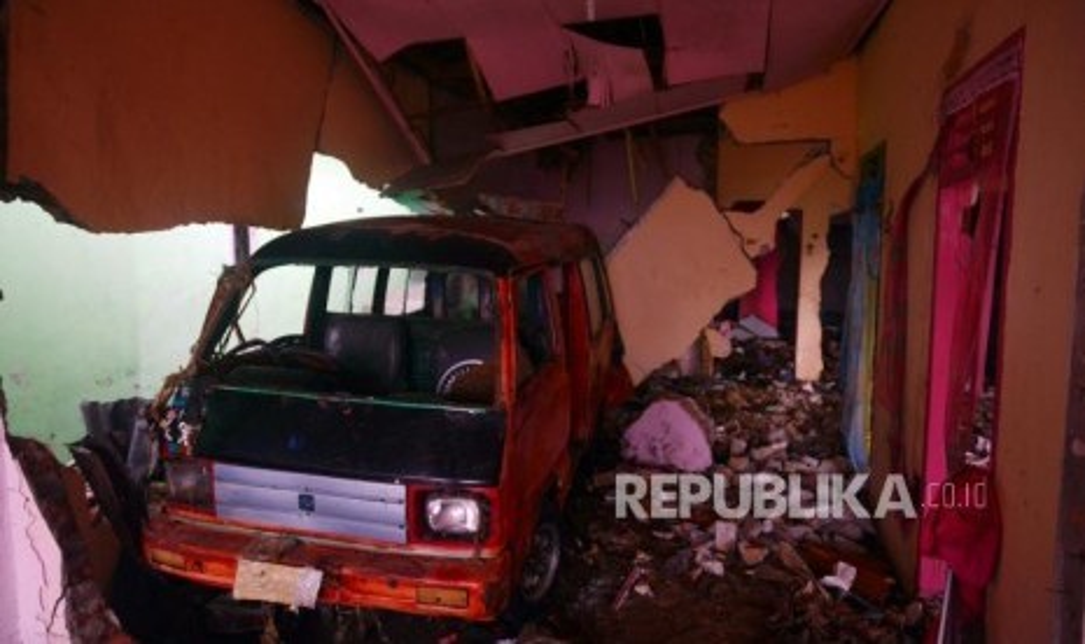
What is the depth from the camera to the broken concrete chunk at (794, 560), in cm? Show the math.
Edge pixels: (781, 541), (810, 579)
True size across the line of sight ≈ 29.7 cm
Size in the image = √((810 - 781)² + (579 - 541)²) = 48 px
Focal length ≈ 700 px
Distance = focal length × true size / size in the image = 700 × 29.7 / 48 = 433.1 cm
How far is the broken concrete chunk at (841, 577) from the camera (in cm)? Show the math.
Edge pixels: (822, 577), (850, 590)
True size across the line of sight ≈ 17.6 cm
Size in the image = √((850 - 822)² + (590 - 577)²) = 31 px
Distance = focal length × true size / size in the image = 700 × 17.6 / 31 = 397.4 cm
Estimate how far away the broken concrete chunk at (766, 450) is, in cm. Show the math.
Edge pixels: (750, 456), (787, 446)
True size across the line of sight ≈ 34.7 cm
Size in the image = √((787 - 750)² + (456 - 446)²) = 38 px
Distance = focal length × true size / size in the image = 700 × 34.7 / 38 = 639.2 cm
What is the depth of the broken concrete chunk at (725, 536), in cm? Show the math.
Edge pixels: (725, 521), (725, 551)
True size across the line of sight ≈ 20.5 cm
Size in the image = 551 - 521 = 30 px
Distance = focal length × true size / size in the image = 700 × 20.5 / 30 = 478.3 cm
